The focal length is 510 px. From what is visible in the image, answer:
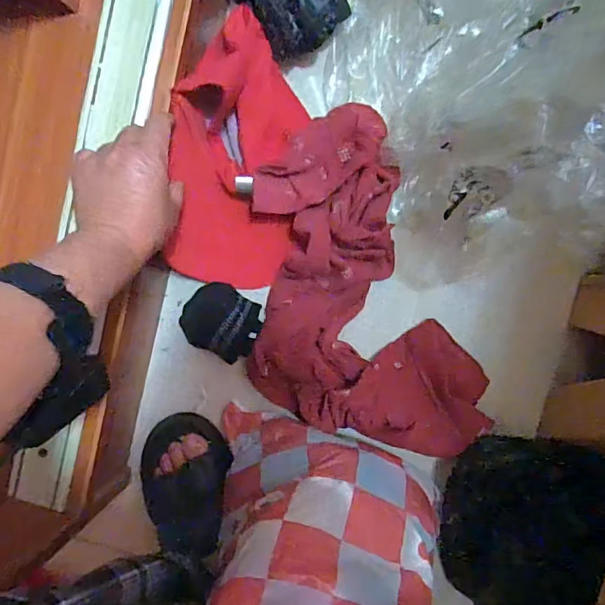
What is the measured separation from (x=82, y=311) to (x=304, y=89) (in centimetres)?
34.1

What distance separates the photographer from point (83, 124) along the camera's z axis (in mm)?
457

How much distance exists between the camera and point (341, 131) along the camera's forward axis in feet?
1.663

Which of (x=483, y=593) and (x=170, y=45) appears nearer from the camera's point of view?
(x=170, y=45)

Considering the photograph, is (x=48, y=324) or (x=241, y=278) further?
(x=241, y=278)

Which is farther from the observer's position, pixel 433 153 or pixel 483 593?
pixel 483 593

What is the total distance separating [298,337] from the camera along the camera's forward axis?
20.74 inches

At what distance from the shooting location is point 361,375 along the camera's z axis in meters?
0.521

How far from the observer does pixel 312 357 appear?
520 millimetres

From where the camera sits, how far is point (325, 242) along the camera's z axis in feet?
1.607

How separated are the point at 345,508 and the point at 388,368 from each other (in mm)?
152

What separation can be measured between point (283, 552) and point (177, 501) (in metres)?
0.196

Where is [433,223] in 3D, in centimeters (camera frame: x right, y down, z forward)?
(13.3, -8.0, 52.3)

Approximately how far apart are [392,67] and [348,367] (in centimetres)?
30.7

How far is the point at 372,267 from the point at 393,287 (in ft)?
0.166

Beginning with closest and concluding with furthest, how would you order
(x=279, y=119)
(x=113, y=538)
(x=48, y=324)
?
(x=48, y=324)
(x=279, y=119)
(x=113, y=538)

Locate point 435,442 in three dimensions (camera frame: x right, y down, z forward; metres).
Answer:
(0.128, 0.135, 0.494)

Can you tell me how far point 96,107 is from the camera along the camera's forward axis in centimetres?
45.4

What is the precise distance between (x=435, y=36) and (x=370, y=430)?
1.294 ft

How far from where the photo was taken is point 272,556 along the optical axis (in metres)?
0.382

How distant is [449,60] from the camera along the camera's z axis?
491 millimetres

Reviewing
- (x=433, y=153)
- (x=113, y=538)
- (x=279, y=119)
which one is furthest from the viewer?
(x=113, y=538)

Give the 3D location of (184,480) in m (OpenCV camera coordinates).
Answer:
(-0.125, 0.189, 0.544)
